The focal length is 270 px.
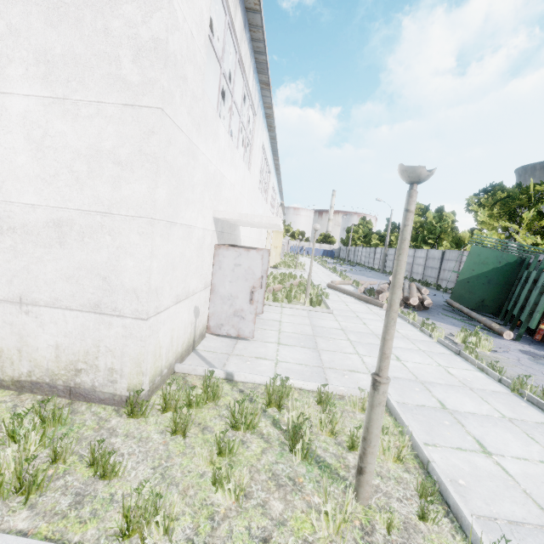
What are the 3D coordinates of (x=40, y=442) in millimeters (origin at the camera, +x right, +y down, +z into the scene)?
(-2465, 1814, 2895)

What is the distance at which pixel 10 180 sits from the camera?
352 cm

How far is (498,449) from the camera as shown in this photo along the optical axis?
12.6 ft

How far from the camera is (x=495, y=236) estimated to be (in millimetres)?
22750

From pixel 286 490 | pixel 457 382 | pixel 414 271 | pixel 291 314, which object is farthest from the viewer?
pixel 414 271

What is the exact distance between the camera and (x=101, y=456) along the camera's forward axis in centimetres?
262

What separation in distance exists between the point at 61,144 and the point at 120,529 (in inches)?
162

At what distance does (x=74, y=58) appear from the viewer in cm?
332

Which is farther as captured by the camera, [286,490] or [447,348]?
[447,348]

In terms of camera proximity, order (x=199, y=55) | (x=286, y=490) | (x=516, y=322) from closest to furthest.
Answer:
(x=286, y=490), (x=199, y=55), (x=516, y=322)

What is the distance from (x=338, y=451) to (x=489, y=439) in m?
2.45

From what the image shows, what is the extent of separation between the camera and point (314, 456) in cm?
308

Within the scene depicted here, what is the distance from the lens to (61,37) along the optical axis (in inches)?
130

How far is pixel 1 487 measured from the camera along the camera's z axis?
92.3 inches

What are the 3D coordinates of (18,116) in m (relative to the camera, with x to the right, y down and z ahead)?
(-3.20, -1.96, 3.43)

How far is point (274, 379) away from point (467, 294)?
15209 millimetres

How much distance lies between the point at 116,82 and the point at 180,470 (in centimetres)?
452

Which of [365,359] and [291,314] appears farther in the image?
[291,314]

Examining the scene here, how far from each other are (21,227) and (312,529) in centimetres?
480

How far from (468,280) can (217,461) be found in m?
16.5

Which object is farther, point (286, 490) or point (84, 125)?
point (84, 125)

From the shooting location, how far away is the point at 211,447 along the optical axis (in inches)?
122

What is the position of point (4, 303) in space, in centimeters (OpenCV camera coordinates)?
(-364, 42, 370)
